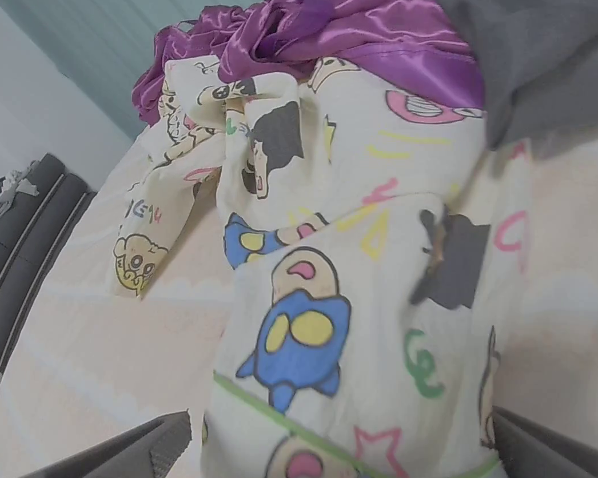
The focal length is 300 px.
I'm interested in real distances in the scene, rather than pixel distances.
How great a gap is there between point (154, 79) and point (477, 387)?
0.352 meters

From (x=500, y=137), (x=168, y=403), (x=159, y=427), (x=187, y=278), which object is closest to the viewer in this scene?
(x=159, y=427)

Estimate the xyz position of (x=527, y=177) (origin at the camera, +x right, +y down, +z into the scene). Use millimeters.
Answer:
(93, -27, 100)

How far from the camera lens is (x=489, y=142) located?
0.101m

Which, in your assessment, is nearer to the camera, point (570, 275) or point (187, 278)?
point (570, 275)

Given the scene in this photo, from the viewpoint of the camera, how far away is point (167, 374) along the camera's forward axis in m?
0.133

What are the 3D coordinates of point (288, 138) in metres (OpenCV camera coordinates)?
(-0.005, -0.047, 0.137)

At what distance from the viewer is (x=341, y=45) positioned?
14.6 cm

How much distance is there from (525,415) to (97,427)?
0.688ft

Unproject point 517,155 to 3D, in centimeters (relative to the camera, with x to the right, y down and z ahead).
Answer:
(9.4, -3.8, 10.7)

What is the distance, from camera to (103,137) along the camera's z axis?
1.745 m

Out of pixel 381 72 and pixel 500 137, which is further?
pixel 381 72

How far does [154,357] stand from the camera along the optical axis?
145 millimetres

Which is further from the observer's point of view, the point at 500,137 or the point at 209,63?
the point at 209,63

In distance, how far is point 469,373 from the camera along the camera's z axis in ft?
0.234

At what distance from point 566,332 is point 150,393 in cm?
17.9

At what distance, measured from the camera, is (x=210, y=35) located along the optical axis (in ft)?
0.704

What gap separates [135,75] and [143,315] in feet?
6.306

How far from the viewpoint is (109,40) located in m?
1.347

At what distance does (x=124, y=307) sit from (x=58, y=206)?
1812 millimetres

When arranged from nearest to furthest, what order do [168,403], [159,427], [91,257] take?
[159,427], [168,403], [91,257]

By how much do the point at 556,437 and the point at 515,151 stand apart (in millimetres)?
112

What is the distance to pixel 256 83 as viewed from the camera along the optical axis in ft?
0.527
